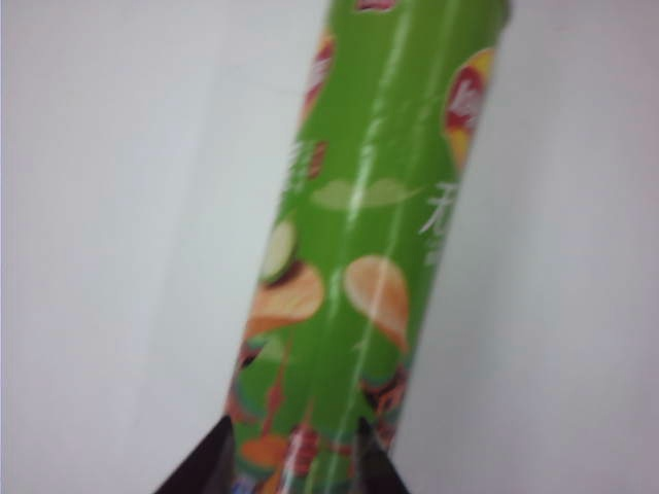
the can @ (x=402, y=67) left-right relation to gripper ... right
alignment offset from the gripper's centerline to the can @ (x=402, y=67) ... right: 3.0 cm / up: 5.6 cm
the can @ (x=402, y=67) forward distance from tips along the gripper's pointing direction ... 10.2 cm
